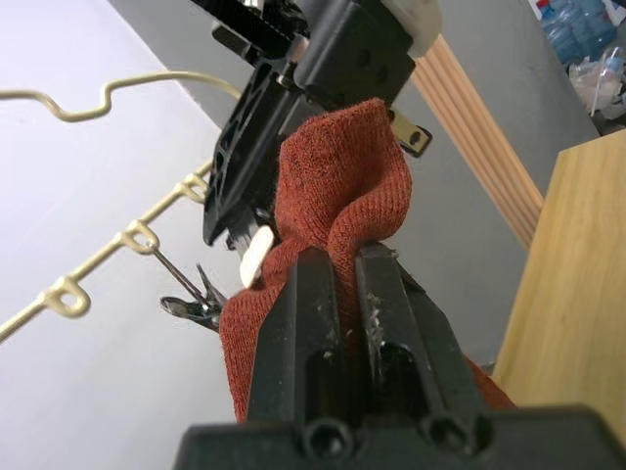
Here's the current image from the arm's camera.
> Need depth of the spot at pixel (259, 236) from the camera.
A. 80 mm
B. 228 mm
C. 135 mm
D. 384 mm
C. 135 mm
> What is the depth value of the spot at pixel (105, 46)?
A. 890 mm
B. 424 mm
A. 890 mm
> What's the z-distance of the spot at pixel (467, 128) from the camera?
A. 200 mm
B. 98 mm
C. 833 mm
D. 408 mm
D. 408 mm
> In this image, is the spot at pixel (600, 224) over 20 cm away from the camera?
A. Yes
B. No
A. Yes
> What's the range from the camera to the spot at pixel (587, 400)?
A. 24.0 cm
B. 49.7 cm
A. 24.0 cm
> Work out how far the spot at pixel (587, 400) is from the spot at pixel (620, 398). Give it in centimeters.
1.8 cm
